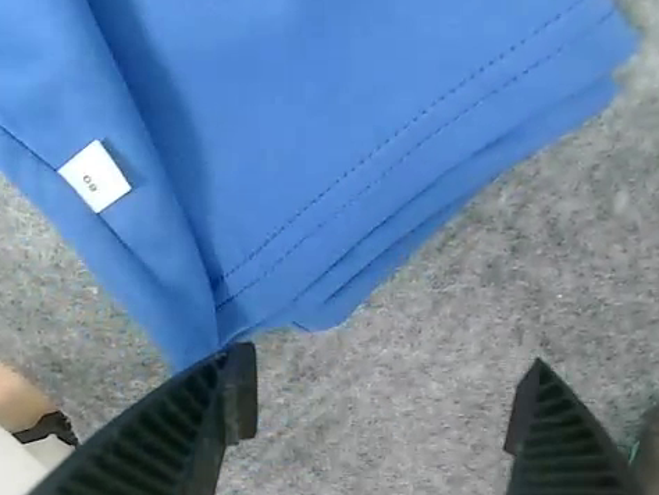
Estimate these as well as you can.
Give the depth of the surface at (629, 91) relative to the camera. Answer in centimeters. Roughly 16.7 centimeters.
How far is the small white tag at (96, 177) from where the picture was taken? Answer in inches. Roughly 6.8 inches.
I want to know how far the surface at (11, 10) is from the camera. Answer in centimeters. The camera is 15.6 centimeters from the surface at (11, 10).
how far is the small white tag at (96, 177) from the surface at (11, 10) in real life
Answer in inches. approx 1.8 inches
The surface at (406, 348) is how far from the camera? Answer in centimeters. It's about 19.9 centimeters away.
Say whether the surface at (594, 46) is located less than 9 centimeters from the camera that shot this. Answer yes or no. No
